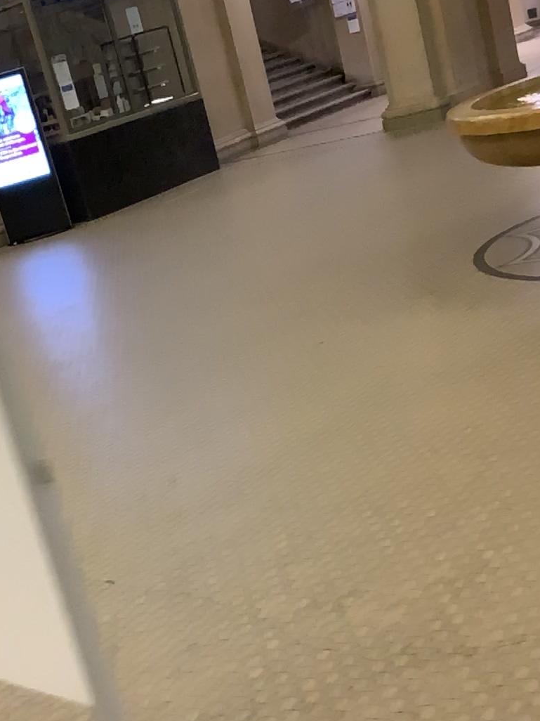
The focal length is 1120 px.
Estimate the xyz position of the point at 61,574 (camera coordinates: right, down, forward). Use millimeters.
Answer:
(-240, 247, 1273)

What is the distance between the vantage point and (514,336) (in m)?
4.74

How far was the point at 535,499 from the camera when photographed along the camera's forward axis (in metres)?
3.25

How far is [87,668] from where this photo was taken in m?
1.30

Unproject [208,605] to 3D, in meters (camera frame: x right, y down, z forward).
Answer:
(-0.17, 0.68, 3.09)

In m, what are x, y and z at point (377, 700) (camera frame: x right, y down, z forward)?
(0.24, 0.75, 2.48)

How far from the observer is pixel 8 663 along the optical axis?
1356mm

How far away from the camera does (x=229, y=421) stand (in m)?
4.56

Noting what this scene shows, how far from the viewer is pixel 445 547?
3.11 metres

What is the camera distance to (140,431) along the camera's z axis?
4.64 metres

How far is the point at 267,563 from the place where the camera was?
3.27 meters

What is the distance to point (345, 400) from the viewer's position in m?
4.50
